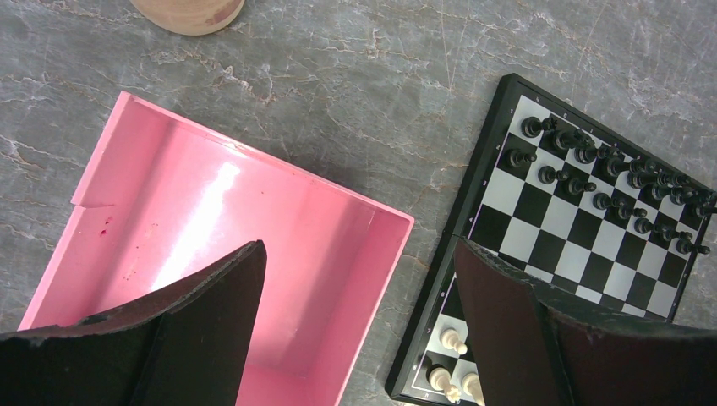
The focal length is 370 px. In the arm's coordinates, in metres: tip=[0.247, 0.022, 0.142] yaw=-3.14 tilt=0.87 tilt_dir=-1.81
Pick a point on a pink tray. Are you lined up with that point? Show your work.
Pink tray: pixel (183, 194)
Going straight down, the gripper lands at: (313, 220)
Offset right in the image ≈ -0.089 m
Offset up in the image ≈ 0.021 m
Image right, in the arm's axes = (cos(yaw), sin(yaw)) = (cos(-3.14), sin(-3.14)) = (-1.000, -0.002)
Image up, in the arm's axes = (-sin(yaw), cos(yaw)) = (0.002, -1.000)
Move = offset right × image right + offset up × image up = -0.089 × (-1.000, -0.002) + 0.021 × (0.002, -1.000) = (0.089, -0.021) m
Target = tip + move = (0.247, 0.022) + (0.089, -0.021) = (0.336, 0.001) m
Length of the move = √(0.089² + (-0.021)²) = 0.091 m
Lined up (within 0.02 m)? 0.091 ≥ 0.02, so no
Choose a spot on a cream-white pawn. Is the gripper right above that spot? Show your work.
Cream-white pawn: pixel (451, 342)
Going straight down, the gripper lands at: (313, 220)
Offset right in the image ≈ 0.110 m
Offset up in the image ≈ -0.101 m
Image right, in the arm's axes = (cos(yaw), sin(yaw)) = (cos(-3.14), sin(-3.14)) = (-1.000, -0.002)
Image up, in the arm's axes = (-sin(yaw), cos(yaw)) = (0.002, -1.000)
Move = offset right × image right + offset up × image up = 0.110 × (-1.000, -0.002) + (-0.101) × (0.002, -1.000) = (-0.110, 0.101) m
Target = tip + move = (0.247, 0.022) + (-0.110, 0.101) = (0.137, 0.123) m
Length of the move = √((-0.110)² + 0.101²) = 0.149 m
Lined up (within 0.02 m)? 0.149 ≥ 0.02, so no
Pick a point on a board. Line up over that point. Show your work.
Board: pixel (568, 241)
Going straight down, the gripper lands at: (313, 220)
Offset right in the image ≈ 0.227 m
Offset up in the image ≈ -0.023 m
Image right, in the arm's axes = (cos(yaw), sin(yaw)) = (cos(-3.14), sin(-3.14)) = (-1.000, -0.002)
Image up, in the arm's axes = (-sin(yaw), cos(yaw)) = (0.002, -1.000)
Move = offset right × image right + offset up × image up = 0.227 × (-1.000, -0.002) + (-0.023) × (0.002, -1.000) = (-0.227, 0.023) m
Target = tip + move = (0.247, 0.022) + (-0.227, 0.023) = (0.020, 0.045) m
Length of the move = √((-0.227)² + 0.023²) = 0.228 m
Lined up already (within 0.02 m)? 0.228 ≥ 0.02, so no
